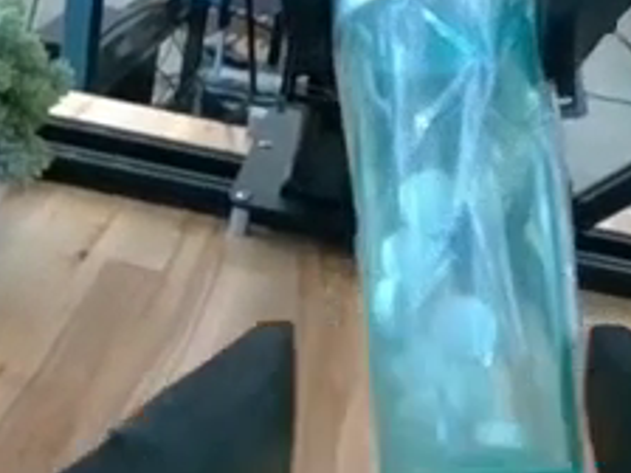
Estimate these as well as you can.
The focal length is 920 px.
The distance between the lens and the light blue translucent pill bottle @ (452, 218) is 4.0 inches.
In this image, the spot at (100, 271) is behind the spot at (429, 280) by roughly 17.2 inches.
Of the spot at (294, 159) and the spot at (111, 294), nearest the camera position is the spot at (111, 294).
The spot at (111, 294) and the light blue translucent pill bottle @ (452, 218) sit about 17.2 inches from each other.
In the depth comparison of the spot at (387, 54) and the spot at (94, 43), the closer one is the spot at (387, 54).
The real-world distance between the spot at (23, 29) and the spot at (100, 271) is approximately 5.6 inches.
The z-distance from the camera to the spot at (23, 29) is 19.8 inches.
